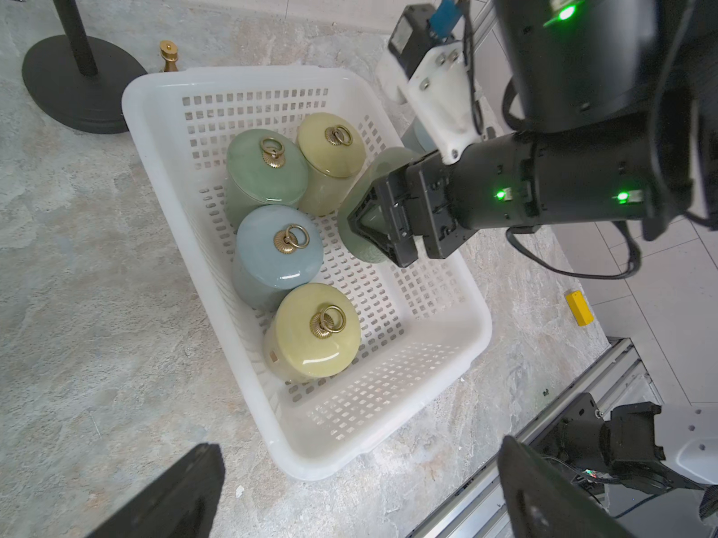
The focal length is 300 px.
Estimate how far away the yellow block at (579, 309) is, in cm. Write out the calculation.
Real size: about 6.2 cm
Edges: (572, 293), (587, 324)
Size in pixels = sqrt((587 - 572)^2 + (324 - 293)^2) = 34 px
Depth = focal length * real size / size in pixels = 300 * 6.2 / 34 = 54.7 cm
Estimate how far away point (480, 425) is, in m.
0.418
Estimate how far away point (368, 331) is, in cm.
38.5
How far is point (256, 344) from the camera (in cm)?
31.7
